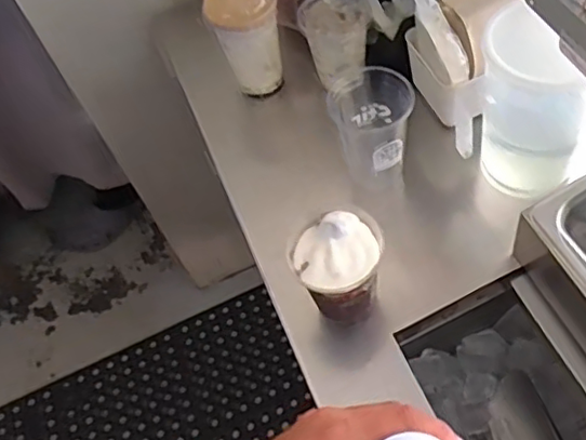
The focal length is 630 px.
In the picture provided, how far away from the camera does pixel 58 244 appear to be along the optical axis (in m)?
1.78

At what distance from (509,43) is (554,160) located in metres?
0.16

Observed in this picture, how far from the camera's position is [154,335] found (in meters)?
1.65

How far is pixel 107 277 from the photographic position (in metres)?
1.72

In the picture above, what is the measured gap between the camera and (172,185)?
1.50 meters

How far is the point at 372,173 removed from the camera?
2.535ft

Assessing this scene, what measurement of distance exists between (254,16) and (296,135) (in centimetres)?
28.5

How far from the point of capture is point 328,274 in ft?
1.99

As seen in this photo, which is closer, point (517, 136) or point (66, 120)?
point (517, 136)

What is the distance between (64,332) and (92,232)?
0.27m

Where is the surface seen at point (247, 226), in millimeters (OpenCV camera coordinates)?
(-67, 6, 1021)

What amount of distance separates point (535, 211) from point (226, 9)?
0.43 m

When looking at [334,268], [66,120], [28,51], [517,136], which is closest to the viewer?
[334,268]

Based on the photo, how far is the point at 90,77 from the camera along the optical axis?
1275mm

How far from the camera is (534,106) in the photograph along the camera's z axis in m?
0.61

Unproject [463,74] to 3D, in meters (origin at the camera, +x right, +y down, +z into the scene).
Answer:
(0.197, -0.169, 0.699)

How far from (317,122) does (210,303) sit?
2.618ft

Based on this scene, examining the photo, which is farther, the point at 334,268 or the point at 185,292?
the point at 185,292

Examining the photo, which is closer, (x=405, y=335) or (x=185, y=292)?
(x=405, y=335)

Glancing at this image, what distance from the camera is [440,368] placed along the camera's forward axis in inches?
31.65

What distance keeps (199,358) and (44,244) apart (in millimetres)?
529

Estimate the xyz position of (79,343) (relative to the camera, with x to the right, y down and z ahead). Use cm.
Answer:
(-49.7, 28.1, 165.0)

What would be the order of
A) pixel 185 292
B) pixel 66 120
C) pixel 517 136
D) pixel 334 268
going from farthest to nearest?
pixel 185 292 > pixel 66 120 > pixel 517 136 > pixel 334 268
